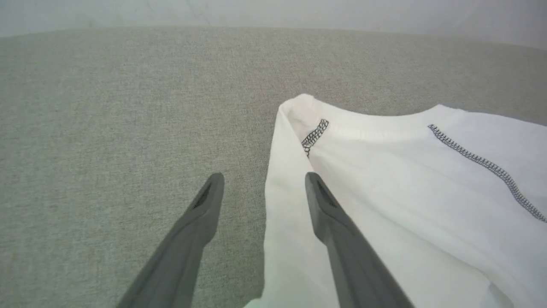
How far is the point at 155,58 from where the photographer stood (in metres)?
0.21

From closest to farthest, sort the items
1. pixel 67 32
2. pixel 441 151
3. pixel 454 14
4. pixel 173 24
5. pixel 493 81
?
pixel 441 151, pixel 67 32, pixel 493 81, pixel 173 24, pixel 454 14

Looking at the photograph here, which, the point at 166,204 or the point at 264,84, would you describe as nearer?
the point at 166,204

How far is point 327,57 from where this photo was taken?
0.794ft

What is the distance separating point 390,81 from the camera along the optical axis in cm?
23.3

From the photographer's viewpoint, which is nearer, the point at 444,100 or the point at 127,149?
the point at 127,149

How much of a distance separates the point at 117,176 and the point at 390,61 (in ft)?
1.01

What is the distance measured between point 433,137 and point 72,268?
0.893ft

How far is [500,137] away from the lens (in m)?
0.18

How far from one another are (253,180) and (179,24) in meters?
0.36

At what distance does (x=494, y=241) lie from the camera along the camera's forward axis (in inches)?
5.09

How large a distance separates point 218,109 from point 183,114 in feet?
0.09

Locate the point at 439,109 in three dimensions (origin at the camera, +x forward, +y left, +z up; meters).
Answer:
(0.188, -0.154, 0.037)

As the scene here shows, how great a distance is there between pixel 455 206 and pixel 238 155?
0.514ft

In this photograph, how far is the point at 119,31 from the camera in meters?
0.23

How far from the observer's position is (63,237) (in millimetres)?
119

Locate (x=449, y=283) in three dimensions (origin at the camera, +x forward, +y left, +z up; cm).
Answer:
(11.7, -10.4, -7.8)

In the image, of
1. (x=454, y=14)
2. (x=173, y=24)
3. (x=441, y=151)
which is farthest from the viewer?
(x=454, y=14)

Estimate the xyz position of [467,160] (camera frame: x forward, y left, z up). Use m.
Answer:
(0.168, -0.162, -0.008)

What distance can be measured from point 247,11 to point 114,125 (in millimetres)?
322

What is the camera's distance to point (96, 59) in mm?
200

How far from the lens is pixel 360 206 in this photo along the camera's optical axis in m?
0.14

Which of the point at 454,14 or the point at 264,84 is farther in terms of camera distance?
the point at 454,14
